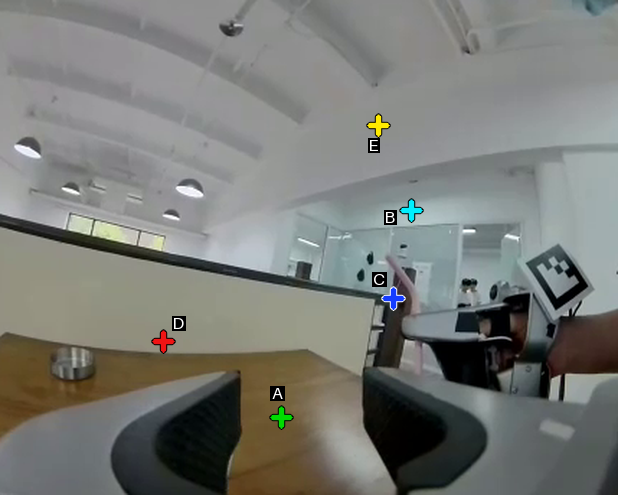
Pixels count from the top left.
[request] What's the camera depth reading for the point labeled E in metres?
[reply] approx. 2.31 metres
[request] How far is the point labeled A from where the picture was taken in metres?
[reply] approx. 0.35 metres
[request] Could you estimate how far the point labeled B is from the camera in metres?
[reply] approx. 3.81 metres
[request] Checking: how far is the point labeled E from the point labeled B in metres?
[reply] approx. 1.99 metres
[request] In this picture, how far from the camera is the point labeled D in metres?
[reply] approx. 0.52 metres
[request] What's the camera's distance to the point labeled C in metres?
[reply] approx. 1.65 metres
